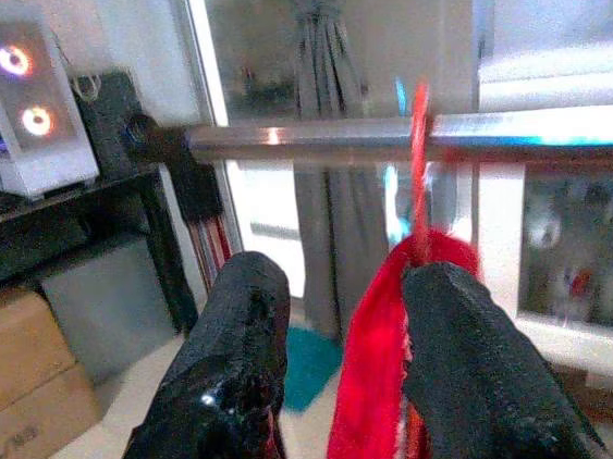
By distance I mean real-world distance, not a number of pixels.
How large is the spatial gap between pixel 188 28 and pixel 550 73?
3.472 feet

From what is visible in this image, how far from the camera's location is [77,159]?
111.5 centimetres

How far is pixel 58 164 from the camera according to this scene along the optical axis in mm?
1081

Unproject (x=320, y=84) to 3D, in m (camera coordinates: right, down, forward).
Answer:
(0.033, -0.346, 1.060)

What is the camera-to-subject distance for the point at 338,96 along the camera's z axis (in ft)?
3.452

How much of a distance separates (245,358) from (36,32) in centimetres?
123.9

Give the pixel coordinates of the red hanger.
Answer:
(419, 163)

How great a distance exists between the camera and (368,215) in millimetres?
1063

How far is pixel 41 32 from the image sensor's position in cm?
104.0

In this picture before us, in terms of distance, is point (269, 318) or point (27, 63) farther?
point (27, 63)

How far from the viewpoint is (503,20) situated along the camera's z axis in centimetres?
89.5

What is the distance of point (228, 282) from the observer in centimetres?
8.5

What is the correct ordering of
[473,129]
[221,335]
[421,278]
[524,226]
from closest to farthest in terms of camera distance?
1. [221,335]
2. [421,278]
3. [473,129]
4. [524,226]

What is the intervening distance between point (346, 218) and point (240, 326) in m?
1.030

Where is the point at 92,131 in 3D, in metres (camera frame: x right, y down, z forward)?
(-0.548, -0.251, 1.138)

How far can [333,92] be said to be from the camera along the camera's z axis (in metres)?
1.042

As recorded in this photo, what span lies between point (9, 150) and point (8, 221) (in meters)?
0.160

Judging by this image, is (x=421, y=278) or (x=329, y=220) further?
(x=329, y=220)
